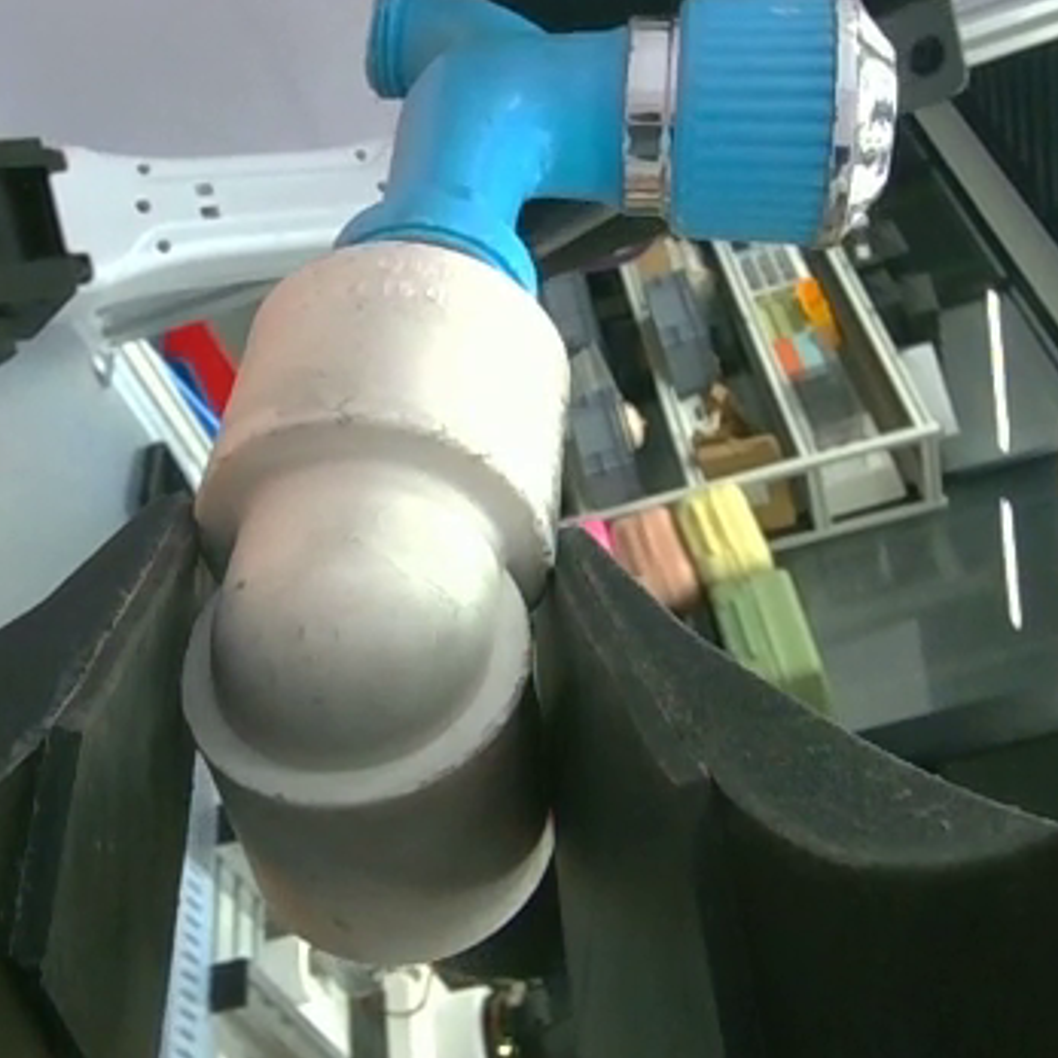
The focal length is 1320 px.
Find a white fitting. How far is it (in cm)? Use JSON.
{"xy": [376, 504], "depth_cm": 12.4}
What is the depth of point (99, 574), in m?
0.115
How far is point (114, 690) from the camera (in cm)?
9.1
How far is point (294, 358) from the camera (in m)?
0.138
